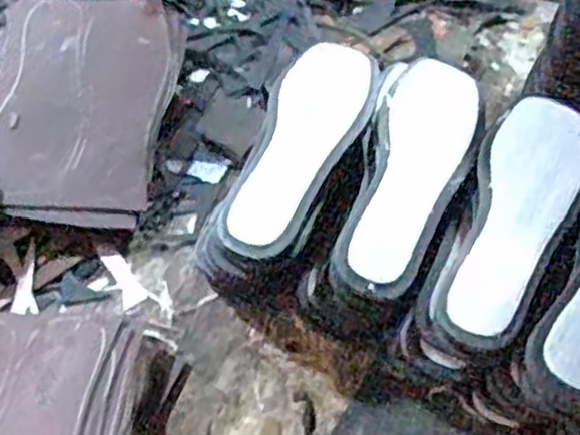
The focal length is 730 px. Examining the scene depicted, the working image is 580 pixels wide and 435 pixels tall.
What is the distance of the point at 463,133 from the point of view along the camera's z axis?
616 mm

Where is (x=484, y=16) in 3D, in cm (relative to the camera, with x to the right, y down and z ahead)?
(24.1, -24.9, 90.8)

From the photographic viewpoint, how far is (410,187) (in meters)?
0.589

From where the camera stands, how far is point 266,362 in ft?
2.107

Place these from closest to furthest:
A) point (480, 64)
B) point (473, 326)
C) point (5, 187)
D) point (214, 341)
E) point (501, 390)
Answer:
point (473, 326)
point (501, 390)
point (214, 341)
point (5, 187)
point (480, 64)

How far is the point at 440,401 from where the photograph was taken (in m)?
0.608

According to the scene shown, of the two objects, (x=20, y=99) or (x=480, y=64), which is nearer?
(x=20, y=99)

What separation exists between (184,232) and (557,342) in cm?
37.2

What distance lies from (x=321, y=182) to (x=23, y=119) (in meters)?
0.351

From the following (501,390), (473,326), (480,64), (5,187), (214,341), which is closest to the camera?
(473,326)

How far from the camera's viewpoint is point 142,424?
59.2cm

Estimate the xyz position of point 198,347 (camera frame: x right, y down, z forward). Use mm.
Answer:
(-80, 114, 642)

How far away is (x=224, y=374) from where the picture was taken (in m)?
0.633

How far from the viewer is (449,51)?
865mm

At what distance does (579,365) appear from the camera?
1.656ft

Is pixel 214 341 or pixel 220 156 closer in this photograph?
pixel 214 341

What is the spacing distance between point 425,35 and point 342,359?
16.88 inches

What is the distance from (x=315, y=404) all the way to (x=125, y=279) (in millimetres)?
218

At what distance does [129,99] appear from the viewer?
0.769m

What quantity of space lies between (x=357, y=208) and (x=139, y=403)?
24.1 cm

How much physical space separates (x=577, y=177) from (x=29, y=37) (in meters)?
0.575

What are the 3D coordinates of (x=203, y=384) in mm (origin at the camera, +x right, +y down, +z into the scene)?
(-74, 143, 624)

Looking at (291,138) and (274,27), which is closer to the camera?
(291,138)
